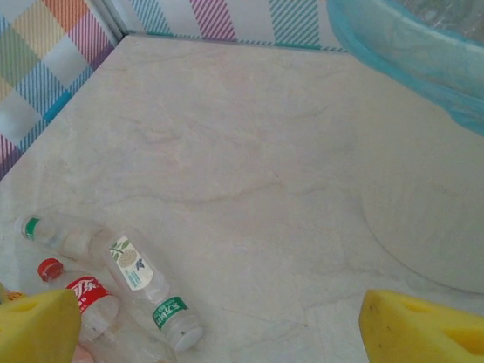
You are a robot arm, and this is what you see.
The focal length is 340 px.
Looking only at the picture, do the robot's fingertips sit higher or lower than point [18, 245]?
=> lower
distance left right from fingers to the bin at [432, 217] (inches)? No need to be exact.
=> right 6 in
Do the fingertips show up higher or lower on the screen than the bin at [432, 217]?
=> lower
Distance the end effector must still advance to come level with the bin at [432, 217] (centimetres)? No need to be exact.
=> 14 cm
